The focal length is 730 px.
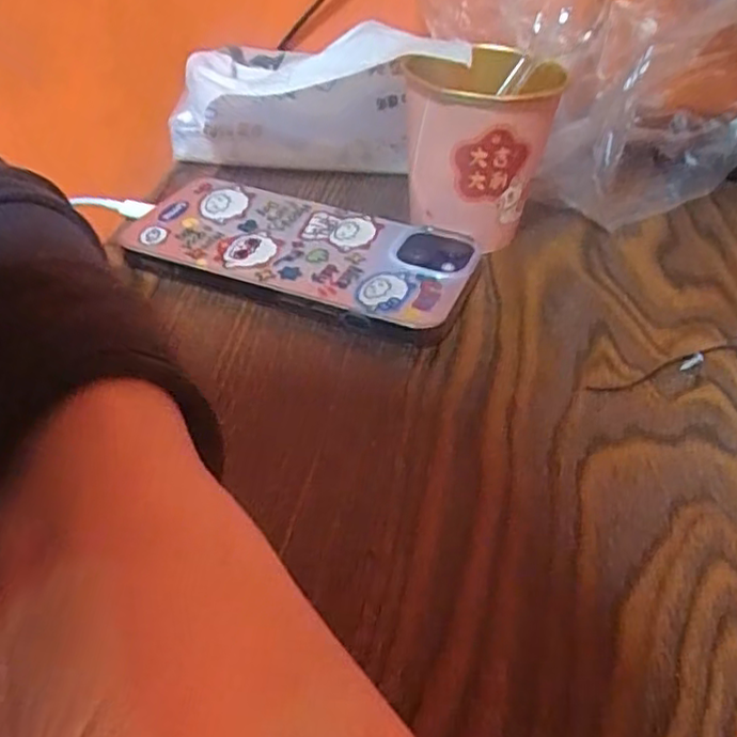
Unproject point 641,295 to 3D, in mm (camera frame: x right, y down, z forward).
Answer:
(118, -32, 314)

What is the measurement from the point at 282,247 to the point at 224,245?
24 mm

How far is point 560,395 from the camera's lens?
0.26m

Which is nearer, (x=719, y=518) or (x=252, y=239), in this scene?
(x=719, y=518)

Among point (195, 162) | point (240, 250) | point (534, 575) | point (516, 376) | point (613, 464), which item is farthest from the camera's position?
point (195, 162)

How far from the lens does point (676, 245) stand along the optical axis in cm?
34.4

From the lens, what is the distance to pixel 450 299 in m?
0.29

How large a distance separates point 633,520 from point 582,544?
0.067 ft

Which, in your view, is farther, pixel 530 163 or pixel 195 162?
pixel 195 162

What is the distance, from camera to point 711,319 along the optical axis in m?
0.31

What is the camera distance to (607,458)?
0.24 m

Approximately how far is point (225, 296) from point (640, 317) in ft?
0.56

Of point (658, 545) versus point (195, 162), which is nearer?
point (658, 545)

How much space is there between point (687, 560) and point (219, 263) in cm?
20.3

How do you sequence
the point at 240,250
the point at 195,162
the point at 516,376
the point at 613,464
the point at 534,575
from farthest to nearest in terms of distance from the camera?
the point at 195,162
the point at 240,250
the point at 516,376
the point at 613,464
the point at 534,575

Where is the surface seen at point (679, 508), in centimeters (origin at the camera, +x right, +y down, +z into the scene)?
(9.6, 4.3, 22.3)

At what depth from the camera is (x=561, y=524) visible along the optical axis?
0.22 metres

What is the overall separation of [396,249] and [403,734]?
226mm

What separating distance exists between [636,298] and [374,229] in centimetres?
11.8

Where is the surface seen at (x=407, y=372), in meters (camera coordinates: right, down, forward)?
(0.014, 0.001, 0.266)

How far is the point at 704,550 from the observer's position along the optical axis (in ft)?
0.70

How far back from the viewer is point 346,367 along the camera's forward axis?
27.0 cm

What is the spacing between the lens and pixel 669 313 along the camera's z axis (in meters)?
0.30
